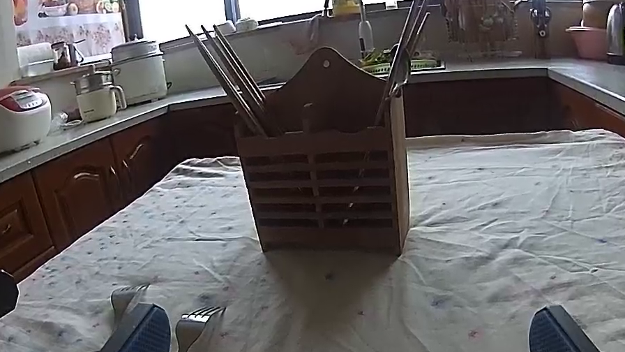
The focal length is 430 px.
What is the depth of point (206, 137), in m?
1.609
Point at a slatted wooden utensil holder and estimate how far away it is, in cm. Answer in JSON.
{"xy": [329, 183], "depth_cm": 37.8}
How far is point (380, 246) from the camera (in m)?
0.388
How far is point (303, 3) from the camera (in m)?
2.106
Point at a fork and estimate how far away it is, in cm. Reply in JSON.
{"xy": [190, 328], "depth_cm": 28.2}
